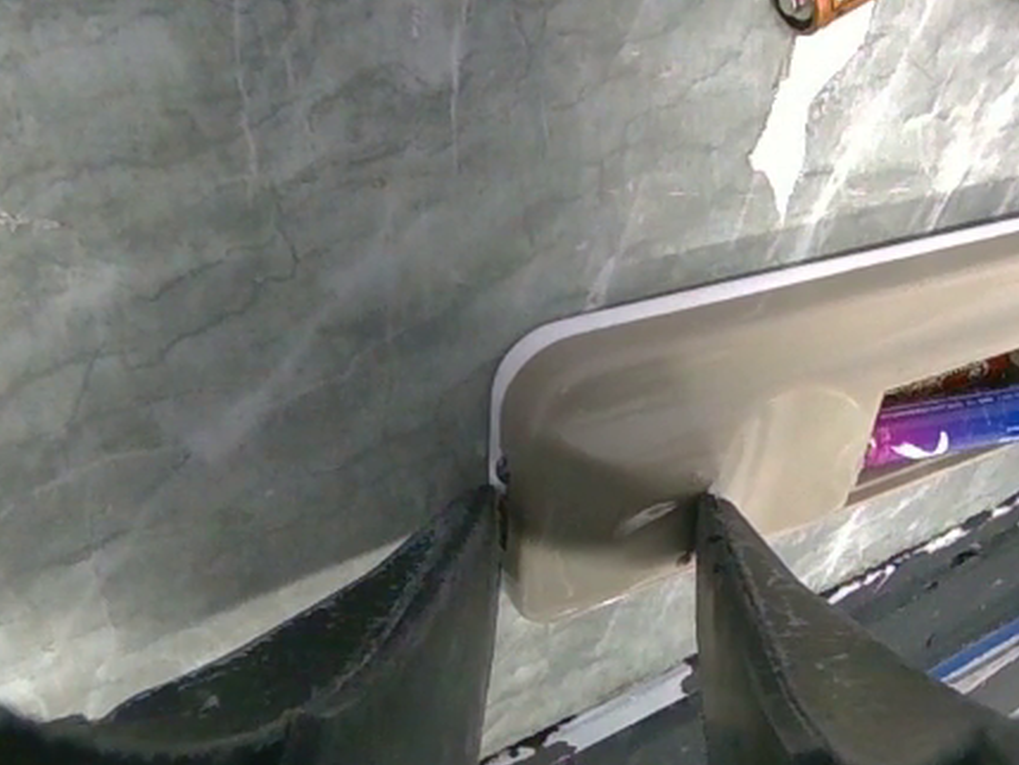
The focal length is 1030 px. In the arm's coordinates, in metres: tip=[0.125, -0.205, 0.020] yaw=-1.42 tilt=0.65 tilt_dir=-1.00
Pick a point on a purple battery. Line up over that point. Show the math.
Purple battery: pixel (934, 428)
Where the gripper would land: (599, 513)
Gap right in the picture ≈ 0.060 m
Gap up in the picture ≈ -0.004 m
Picture right, in the arm's axes = (cos(yaw), sin(yaw)) = (cos(-1.42), sin(-1.42)) = (0.150, -0.989)
Picture up, in the arm's axes = (-sin(yaw), cos(yaw)) = (0.989, 0.150)
Move = gap right × picture right + gap up × picture up = 0.060 × (0.150, -0.989) + (-0.004) × (0.989, 0.150) = (0.005, -0.060) m
Target = tip + move = (0.125, -0.205) + (0.005, -0.060) = (0.130, -0.265) m
Length of the move = √(0.005² + (-0.060)²) = 0.060 m
Lined up before moving (within 0.02 m)? 0.060 ≥ 0.02, so no
